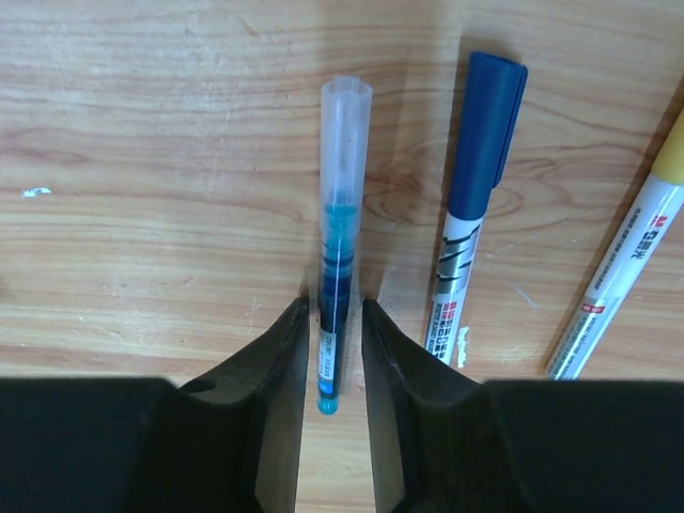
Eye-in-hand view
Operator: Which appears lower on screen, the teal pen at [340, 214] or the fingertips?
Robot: the fingertips
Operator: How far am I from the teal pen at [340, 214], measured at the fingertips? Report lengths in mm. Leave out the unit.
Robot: 48
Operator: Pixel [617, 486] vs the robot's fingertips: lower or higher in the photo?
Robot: lower
